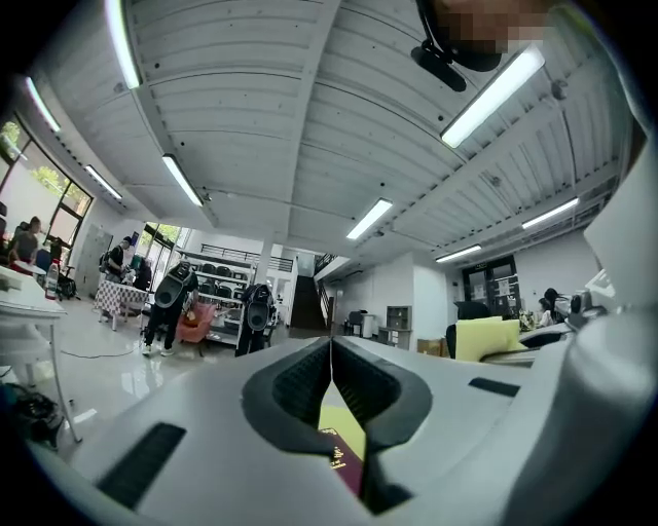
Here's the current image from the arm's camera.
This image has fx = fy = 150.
The distance between the lens and point (x=244, y=188) is 8 feet.
Along the camera's viewing axis, point (x=450, y=297) is 13 feet out.
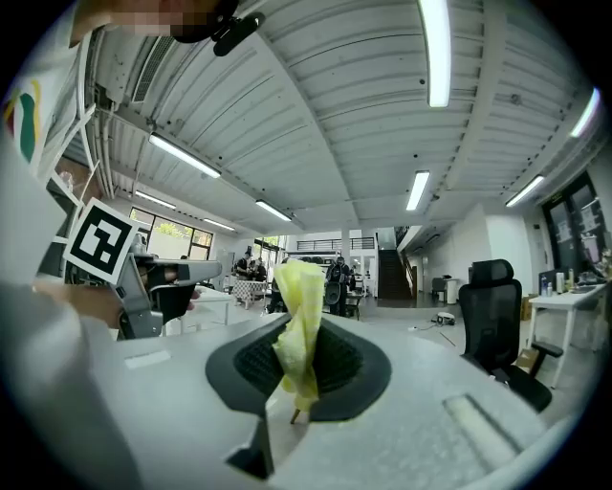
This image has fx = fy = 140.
The distance between the lens and point (x=400, y=322) is 9 feet.
Along the camera's viewing axis, point (x=367, y=198) is 10 feet out.
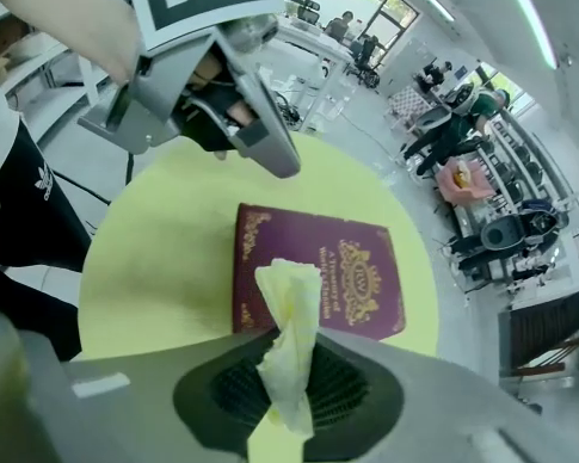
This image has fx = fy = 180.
The distance between the lens and point (x=389, y=119) is 10 feet.
Along the camera's viewing axis, point (x=445, y=283) is 5 feet out.
